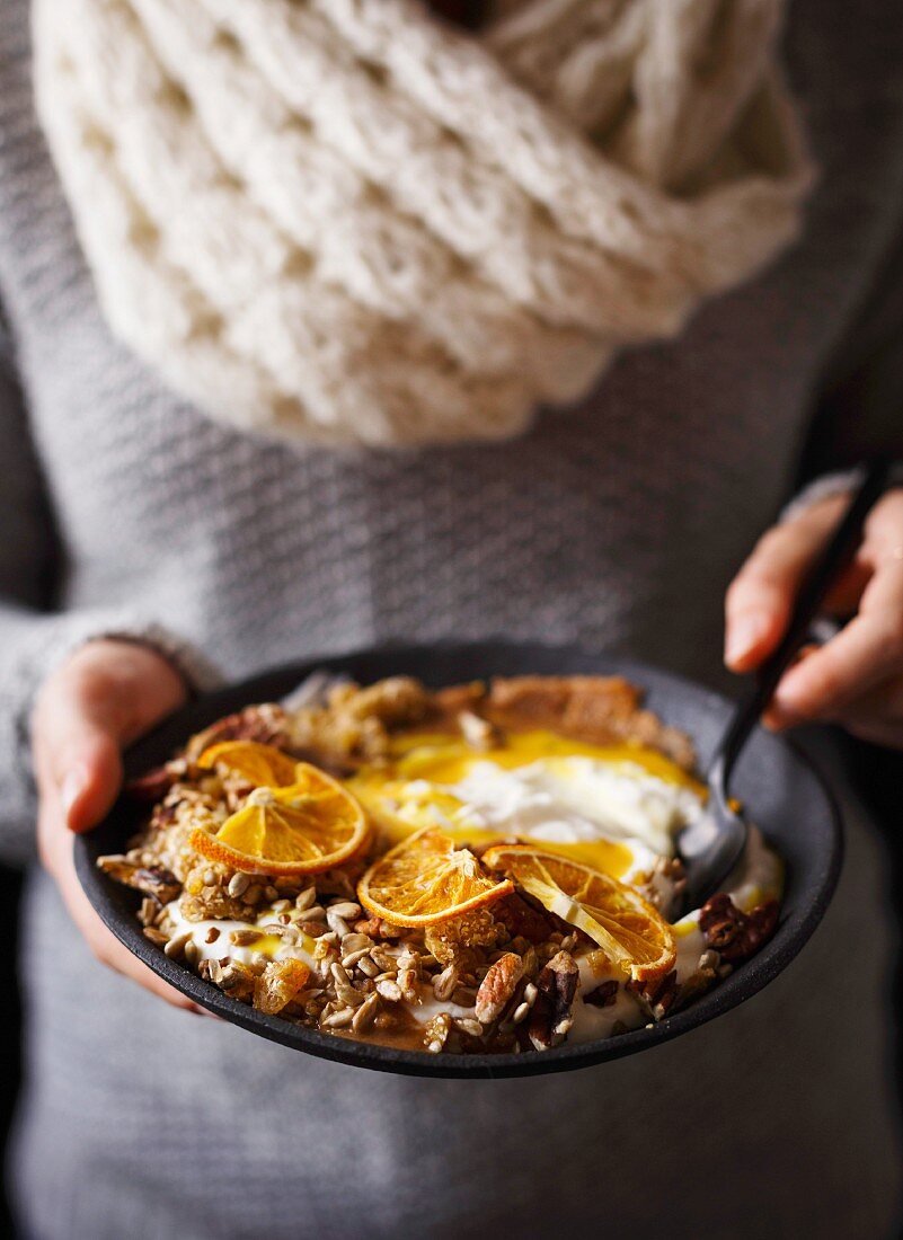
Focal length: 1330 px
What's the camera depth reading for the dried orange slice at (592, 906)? Approximately 13.8 inches
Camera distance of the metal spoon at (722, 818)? Approximately 15.7 inches
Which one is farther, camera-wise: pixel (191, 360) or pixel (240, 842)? Pixel (191, 360)
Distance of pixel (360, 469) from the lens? Approximately 21.0 inches
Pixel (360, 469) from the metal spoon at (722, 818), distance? Approximately 8.5 inches
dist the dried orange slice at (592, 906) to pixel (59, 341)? Approximately 12.7 inches
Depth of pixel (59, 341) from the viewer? Approximately 20.8 inches
